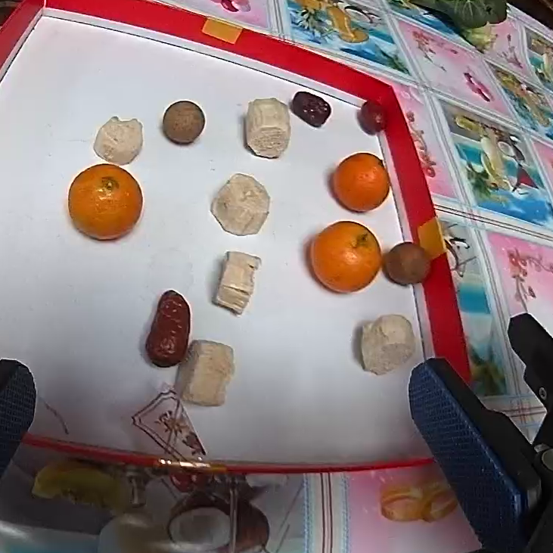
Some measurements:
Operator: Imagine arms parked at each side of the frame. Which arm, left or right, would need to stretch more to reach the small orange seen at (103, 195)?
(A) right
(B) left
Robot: A
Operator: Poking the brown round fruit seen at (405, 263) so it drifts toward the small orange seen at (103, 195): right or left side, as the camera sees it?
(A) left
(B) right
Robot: B
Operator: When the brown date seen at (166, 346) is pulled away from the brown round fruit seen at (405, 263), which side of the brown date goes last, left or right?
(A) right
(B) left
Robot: A
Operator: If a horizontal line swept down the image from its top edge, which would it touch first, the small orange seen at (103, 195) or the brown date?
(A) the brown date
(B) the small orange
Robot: B
